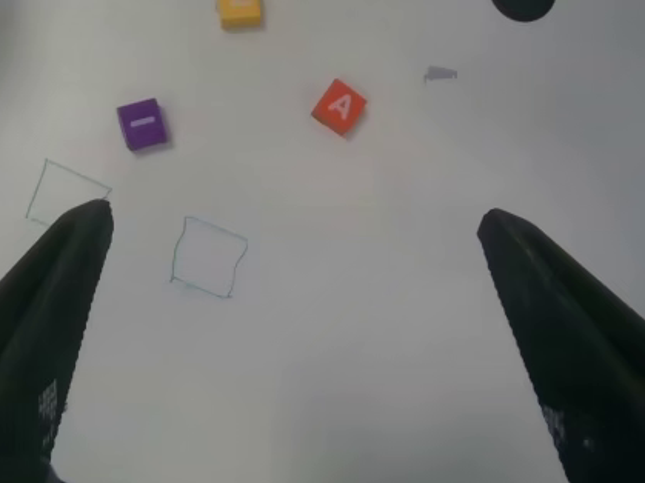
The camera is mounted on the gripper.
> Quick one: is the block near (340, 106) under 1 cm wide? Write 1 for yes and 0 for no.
0
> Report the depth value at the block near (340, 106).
about 37.4 cm
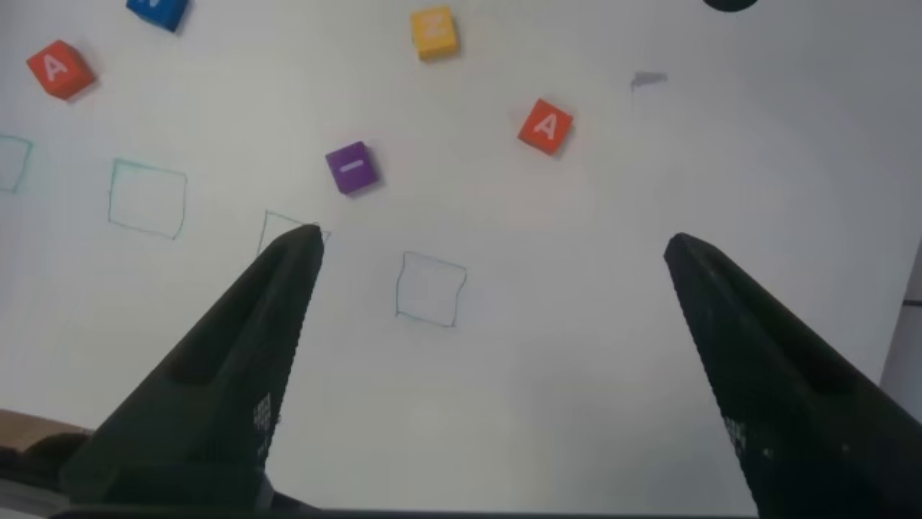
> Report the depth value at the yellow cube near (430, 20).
about 34.2 cm
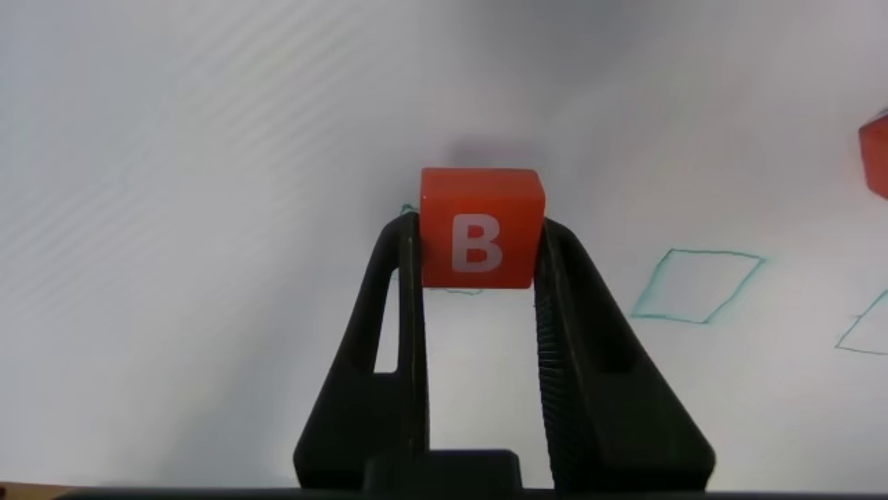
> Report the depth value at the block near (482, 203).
about 11.1 cm
